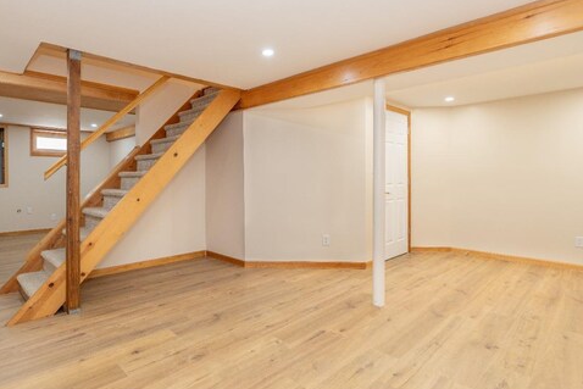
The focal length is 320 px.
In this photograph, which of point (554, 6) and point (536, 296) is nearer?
point (554, 6)

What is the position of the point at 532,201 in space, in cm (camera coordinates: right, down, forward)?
(334, 8, 505)

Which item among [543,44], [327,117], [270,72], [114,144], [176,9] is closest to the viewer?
[176,9]

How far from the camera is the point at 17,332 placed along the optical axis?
7.94 feet

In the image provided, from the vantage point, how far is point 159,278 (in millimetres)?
3901

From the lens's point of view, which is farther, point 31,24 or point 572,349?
point 572,349

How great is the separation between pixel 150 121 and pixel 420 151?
14.2ft

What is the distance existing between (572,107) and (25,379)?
6.45m

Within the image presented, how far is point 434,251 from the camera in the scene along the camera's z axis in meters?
5.62

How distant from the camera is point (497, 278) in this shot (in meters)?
4.31

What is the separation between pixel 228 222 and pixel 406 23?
335cm

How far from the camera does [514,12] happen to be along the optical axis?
2.35 metres

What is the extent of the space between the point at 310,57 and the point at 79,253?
9.43ft

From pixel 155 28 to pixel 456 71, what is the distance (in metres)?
2.56

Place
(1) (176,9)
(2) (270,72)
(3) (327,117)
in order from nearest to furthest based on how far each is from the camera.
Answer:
(1) (176,9) < (2) (270,72) < (3) (327,117)

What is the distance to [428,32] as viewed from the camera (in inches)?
104

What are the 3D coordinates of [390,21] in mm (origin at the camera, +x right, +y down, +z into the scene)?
(712, -1280, 2432)

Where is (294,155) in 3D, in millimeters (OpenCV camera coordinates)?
(11, -555, 4537)

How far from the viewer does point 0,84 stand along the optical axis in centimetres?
319

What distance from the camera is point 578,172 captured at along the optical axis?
15.5ft

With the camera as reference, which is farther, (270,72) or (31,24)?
(270,72)

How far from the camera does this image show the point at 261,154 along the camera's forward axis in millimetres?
4516

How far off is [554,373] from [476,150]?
376 cm
